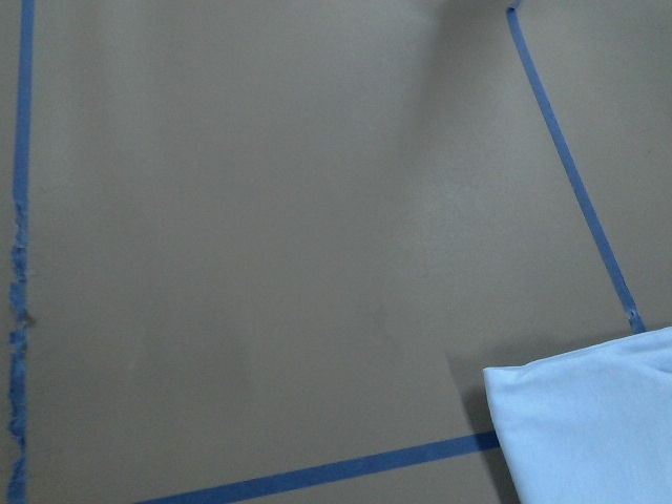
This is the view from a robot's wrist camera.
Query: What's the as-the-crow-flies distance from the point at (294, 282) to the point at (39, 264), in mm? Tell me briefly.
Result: About 162 mm, straight-line.
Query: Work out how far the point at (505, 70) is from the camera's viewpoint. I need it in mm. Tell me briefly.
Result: Somewhere near 409 mm.
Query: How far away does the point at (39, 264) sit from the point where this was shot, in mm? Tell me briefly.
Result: 310 mm.
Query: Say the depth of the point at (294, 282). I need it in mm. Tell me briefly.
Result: 323 mm, roughly.
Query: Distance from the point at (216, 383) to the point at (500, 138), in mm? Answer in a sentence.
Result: It comes to 277 mm.
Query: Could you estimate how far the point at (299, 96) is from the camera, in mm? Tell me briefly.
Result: Roughly 379 mm.
